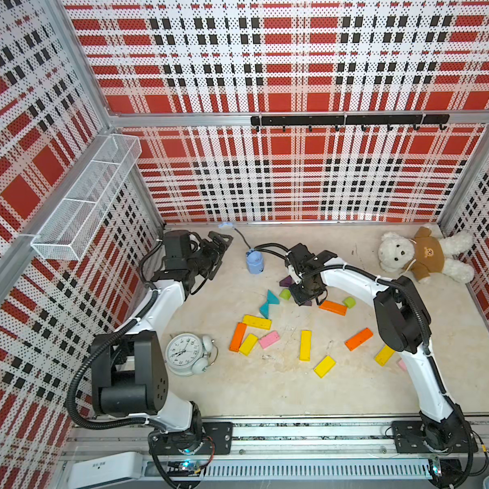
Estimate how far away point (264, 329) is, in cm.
93.9
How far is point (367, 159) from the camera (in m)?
1.06
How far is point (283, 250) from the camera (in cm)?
83.2
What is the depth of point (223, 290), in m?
1.06
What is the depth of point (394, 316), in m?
0.57
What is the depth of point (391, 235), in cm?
109.9
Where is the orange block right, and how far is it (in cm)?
(354, 341), 90.8 cm
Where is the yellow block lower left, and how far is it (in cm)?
(250, 341), 90.9 cm
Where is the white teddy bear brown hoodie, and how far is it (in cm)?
(398, 254), 102.9 cm
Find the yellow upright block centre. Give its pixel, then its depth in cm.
(306, 354), 88.2 cm
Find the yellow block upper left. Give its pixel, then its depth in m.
(262, 323), 0.942 m
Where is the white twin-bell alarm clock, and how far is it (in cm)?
(189, 355), 84.7 cm
